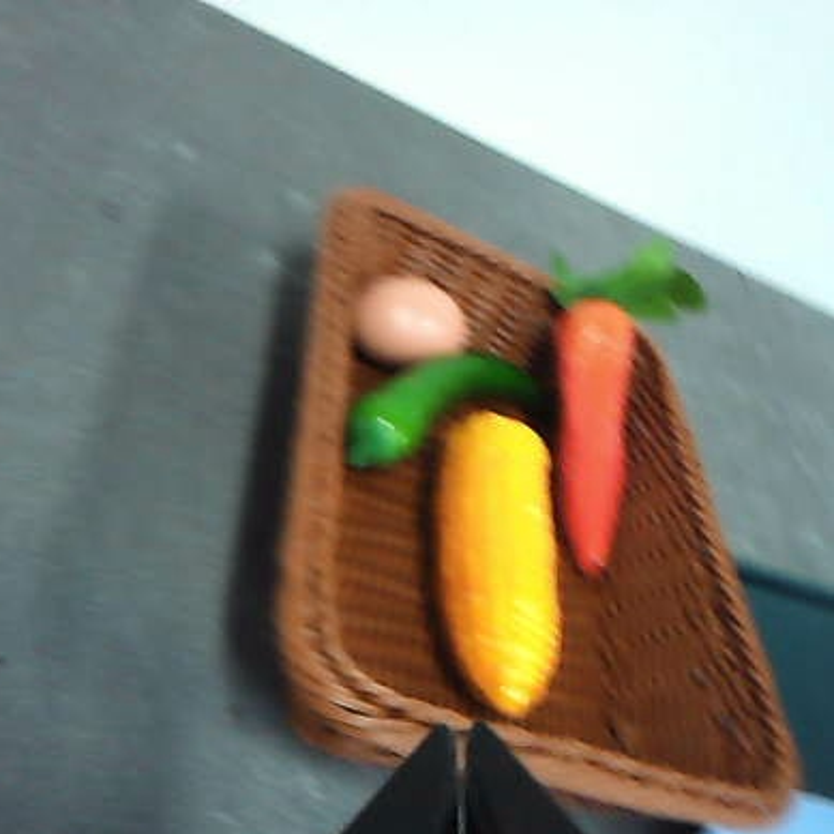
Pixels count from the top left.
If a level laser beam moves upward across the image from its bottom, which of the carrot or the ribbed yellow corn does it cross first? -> the ribbed yellow corn
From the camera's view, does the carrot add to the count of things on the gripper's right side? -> yes
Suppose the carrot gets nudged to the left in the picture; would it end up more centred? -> yes
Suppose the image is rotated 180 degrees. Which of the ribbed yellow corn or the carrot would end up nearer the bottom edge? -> the carrot
